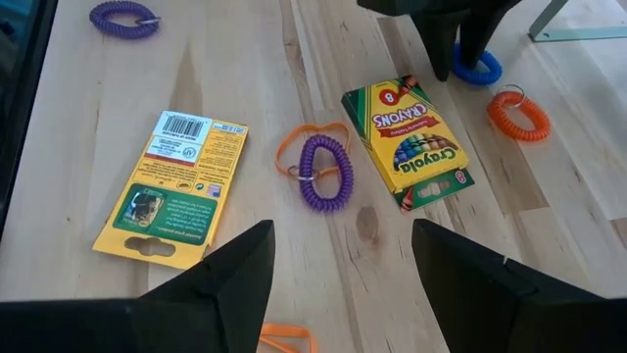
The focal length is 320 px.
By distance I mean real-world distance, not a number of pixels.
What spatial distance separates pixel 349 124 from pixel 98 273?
0.213 m

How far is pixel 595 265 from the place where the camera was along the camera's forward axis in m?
0.238

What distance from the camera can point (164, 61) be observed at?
0.286 metres

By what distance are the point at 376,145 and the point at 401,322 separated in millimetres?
130

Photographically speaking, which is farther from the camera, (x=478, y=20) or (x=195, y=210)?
(x=478, y=20)

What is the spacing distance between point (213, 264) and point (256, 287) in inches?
0.62

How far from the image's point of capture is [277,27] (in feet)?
1.038

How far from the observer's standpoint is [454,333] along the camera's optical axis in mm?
80

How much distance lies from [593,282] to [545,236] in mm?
43

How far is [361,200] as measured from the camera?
244 millimetres

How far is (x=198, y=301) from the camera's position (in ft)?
0.184

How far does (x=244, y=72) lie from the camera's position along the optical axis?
0.289m

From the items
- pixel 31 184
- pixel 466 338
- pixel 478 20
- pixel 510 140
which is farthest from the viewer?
pixel 510 140

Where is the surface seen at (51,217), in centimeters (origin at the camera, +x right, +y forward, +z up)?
(-18.9, 21.9, -3.0)

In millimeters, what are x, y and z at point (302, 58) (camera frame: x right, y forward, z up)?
(-18, 302, 110)

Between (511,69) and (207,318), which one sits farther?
(511,69)

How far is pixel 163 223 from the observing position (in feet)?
0.700
